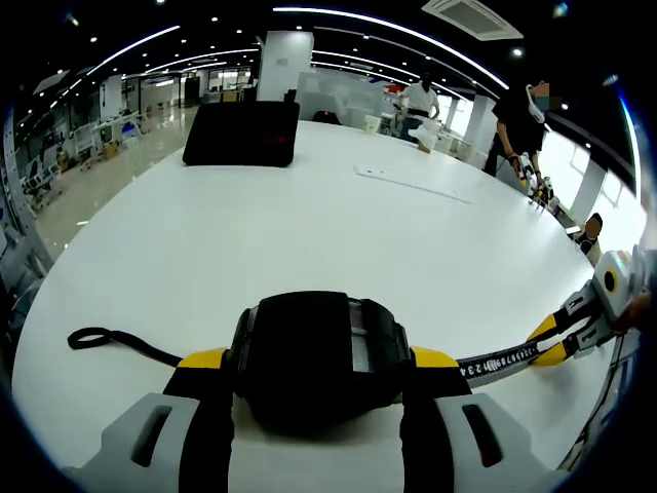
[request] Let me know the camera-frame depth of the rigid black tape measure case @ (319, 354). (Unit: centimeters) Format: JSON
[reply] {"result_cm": 6.7}
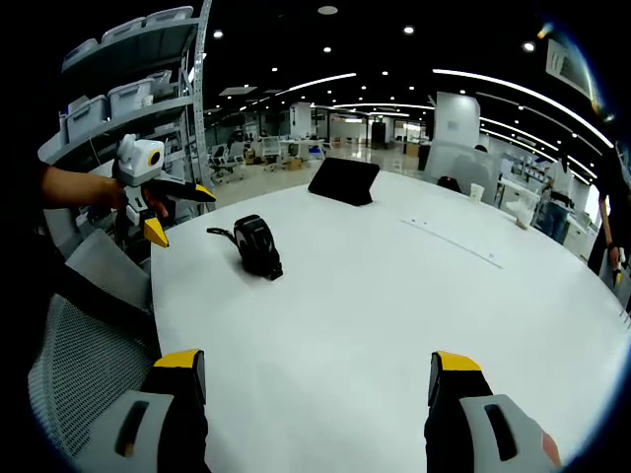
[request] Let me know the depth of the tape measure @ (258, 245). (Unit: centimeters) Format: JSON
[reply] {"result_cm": 30.5}
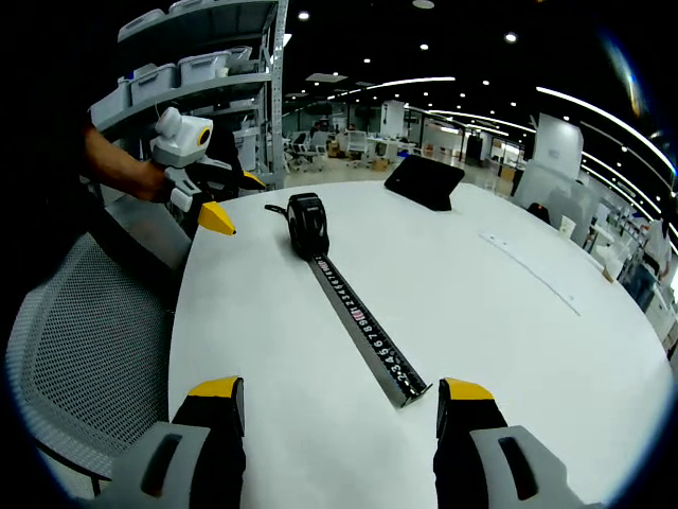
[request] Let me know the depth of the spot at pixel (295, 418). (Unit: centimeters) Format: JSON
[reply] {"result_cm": 14.6}
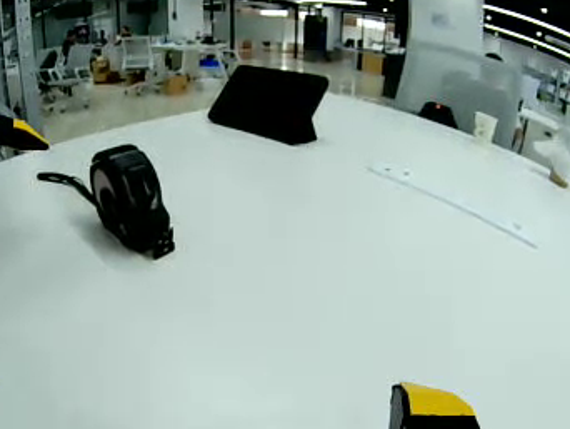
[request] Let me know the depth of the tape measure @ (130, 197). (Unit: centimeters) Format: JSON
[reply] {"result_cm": 28.2}
